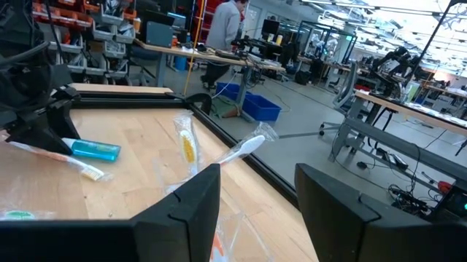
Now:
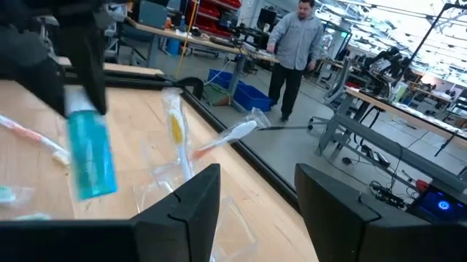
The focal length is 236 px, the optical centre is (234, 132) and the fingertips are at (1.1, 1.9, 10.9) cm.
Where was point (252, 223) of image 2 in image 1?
[266, 236]
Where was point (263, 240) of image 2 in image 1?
[279, 254]
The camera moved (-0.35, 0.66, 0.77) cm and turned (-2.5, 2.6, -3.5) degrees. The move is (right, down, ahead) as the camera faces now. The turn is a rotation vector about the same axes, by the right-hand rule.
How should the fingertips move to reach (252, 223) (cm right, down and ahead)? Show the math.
In image 1: (266, 236)
Lens distortion: small
Corrected for the turn = (266, 236) rotated by (2.5, -2.6, 3.5) degrees = (249, 225)
Disparity in x = 249 - 252 = -3 px, too small to triangulate
Depth ≈ 34.1 cm
Right of the camera = (x - centre x) · depth / focal length = (252 - 234) · 34.1 / 236 = 2.6 cm
Down from the camera = (y - centre y) · depth / focal length = (223 - 132) · 34.1 / 236 = 13.1 cm
Offset = (right, down, depth) - fingertips = (2.6, 13.1, 34.1) - (1.1, 1.9, 10.9) = (1.5, 11.2, 23.2) cm
Between the fingers? no
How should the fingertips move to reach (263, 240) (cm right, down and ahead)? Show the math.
In image 1: (279, 254)
Lens distortion: small
Corrected for the turn = (279, 254) rotated by (2.5, -2.6, 3.5) degrees = (260, 243)
Disparity in x = 260 - 263 = -3 px, too small to triangulate
Depth ≈ 31.9 cm
Right of the camera ≈ 3.9 cm
Down from the camera ≈ 14.8 cm
Offset = (right, down, depth) - fingertips = (3.9, 14.8, 31.9) - (1.1, 1.9, 10.9) = (2.8, 12.9, 21.0) cm
Between the fingers? no
